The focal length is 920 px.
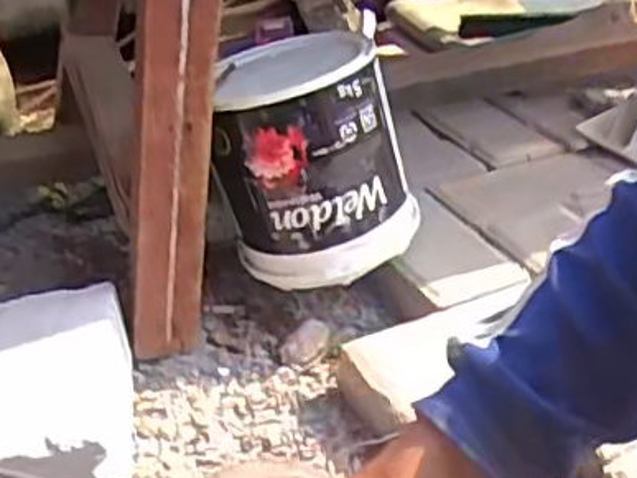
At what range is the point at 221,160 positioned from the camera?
789 millimetres

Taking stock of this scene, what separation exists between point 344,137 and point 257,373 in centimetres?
22.6

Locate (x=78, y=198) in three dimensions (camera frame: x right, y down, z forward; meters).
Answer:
(-0.288, -0.049, 1.132)

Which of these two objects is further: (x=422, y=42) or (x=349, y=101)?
(x=422, y=42)

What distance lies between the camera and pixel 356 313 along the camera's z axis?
2.978ft

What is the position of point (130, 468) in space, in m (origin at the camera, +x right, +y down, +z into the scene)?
(-0.150, 0.184, 0.750)

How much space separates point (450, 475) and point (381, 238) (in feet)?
1.565

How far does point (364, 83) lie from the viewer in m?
0.807

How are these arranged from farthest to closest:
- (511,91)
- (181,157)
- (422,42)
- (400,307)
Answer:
(422,42) → (511,91) → (400,307) → (181,157)

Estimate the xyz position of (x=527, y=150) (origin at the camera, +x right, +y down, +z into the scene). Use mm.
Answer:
(257, -109, 1111)

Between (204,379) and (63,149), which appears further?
(63,149)

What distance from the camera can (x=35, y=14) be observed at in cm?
149.5

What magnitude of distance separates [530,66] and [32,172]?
0.631 metres

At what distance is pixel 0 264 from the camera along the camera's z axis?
100.2cm

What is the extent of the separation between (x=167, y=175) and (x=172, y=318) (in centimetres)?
15.0

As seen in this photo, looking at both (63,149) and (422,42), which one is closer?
(63,149)

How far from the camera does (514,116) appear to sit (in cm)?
119.7

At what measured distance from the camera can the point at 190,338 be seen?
86.1 cm

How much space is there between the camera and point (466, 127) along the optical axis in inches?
44.20

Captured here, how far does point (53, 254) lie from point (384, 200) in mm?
395

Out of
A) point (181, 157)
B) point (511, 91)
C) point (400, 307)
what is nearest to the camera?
point (181, 157)

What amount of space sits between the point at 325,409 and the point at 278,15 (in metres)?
0.890

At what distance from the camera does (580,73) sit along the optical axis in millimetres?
1239
